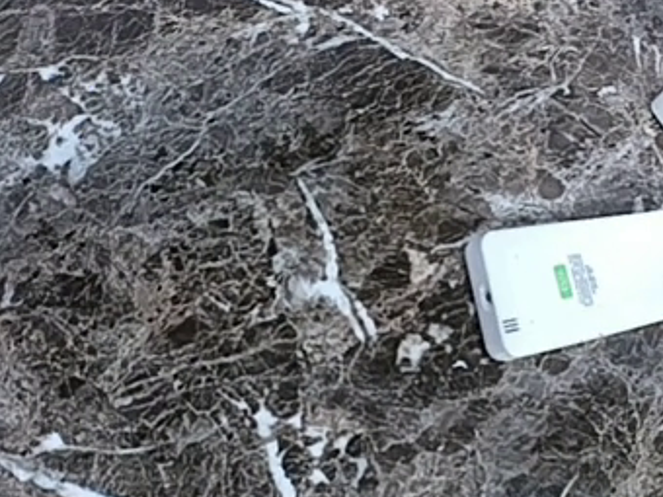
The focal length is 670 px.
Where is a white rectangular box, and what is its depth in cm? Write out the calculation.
Position in the image: (558, 285)
Edge pixels: (575, 221), (601, 335)
Span in pixels = sqrt((601 - 575)^2 + (335 - 221)^2) = 117 px
True span: about 5.3 cm
Depth = focal length * true span / span in pixels = 670 * 5.3 / 117 = 30.4 cm
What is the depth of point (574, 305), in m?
0.281
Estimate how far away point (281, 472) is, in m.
0.238
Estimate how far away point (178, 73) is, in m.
0.267
